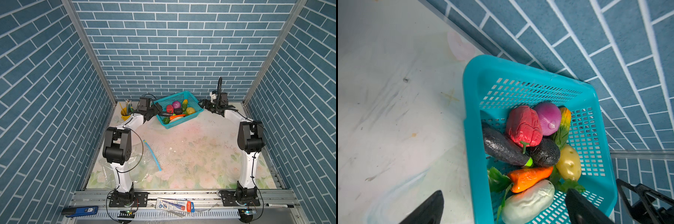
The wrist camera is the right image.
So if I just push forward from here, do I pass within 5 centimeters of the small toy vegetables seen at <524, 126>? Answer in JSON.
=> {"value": true}
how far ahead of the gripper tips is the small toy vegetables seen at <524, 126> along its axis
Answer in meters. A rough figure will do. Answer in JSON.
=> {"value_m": 0.13}
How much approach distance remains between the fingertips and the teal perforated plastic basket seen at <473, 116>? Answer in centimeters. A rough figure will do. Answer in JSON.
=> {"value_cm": 6}
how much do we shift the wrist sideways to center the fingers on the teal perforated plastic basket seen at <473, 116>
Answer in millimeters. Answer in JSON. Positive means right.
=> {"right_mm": -30}
